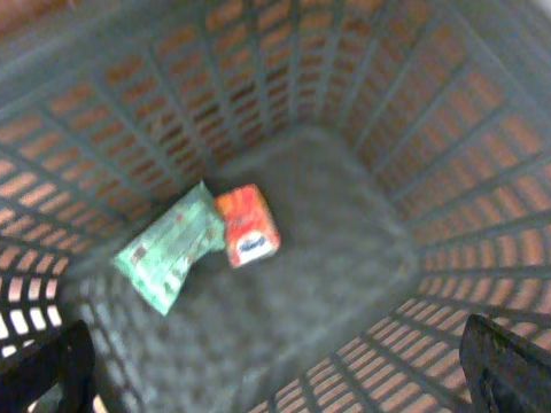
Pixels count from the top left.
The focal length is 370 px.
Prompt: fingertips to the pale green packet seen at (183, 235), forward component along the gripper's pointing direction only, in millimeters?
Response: 252 millimeters

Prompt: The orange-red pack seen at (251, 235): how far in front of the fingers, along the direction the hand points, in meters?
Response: 0.260 meters

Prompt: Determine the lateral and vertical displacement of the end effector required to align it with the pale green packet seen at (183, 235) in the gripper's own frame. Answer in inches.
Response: 3.9 inches to the left / 4.6 inches down

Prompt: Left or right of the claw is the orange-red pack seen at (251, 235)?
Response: left

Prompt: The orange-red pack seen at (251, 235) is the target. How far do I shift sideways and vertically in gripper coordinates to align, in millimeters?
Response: 30 millimeters to the left / 122 millimeters down

